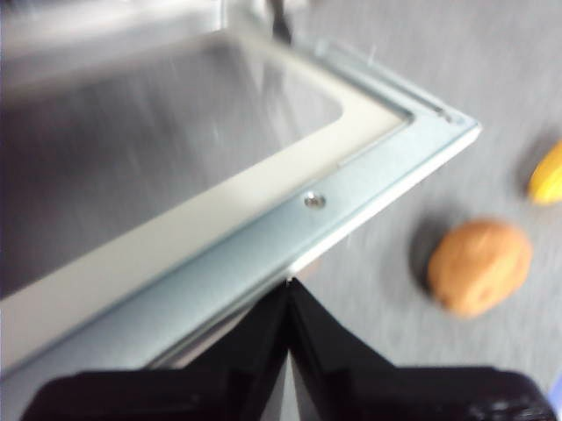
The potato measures 7.9 centimetres across.
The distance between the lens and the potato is 28.2 centimetres.
